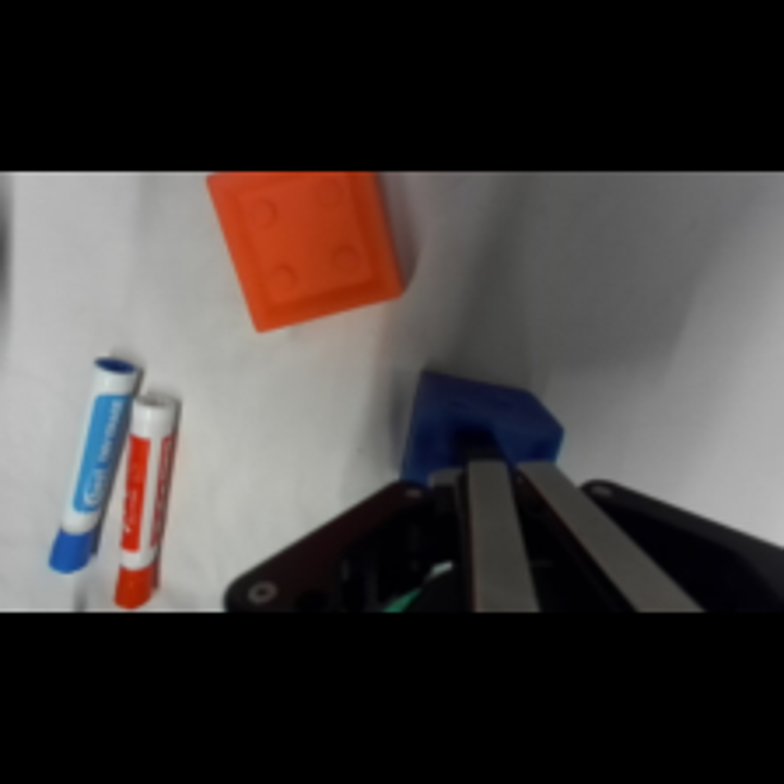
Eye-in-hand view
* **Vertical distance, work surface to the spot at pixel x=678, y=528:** 10.1 centimeters
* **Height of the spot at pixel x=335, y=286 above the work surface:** 4.8 centimeters
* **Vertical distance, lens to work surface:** 18.9 centimeters
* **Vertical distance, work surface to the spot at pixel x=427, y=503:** 9.1 centimeters
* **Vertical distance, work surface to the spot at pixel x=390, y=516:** 9.9 centimeters
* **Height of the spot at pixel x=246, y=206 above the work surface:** 4.8 centimeters
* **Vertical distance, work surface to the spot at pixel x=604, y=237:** 0.0 centimeters
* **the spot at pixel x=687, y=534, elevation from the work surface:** 10.2 centimeters
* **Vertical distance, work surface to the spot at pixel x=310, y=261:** 4.8 centimeters
